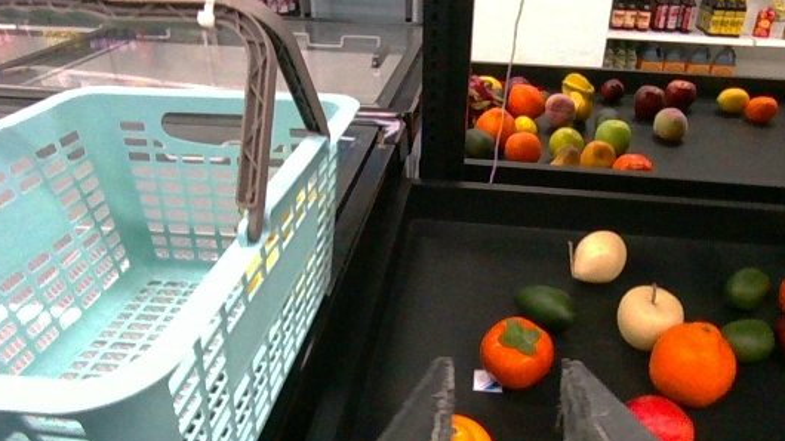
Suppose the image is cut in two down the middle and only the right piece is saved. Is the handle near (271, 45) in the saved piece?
No
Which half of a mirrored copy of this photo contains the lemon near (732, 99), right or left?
Left
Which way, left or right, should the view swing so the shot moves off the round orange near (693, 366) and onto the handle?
Left
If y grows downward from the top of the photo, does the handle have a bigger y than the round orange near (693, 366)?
No
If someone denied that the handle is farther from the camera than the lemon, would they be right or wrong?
Right
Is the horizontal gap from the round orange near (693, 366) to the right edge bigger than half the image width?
No
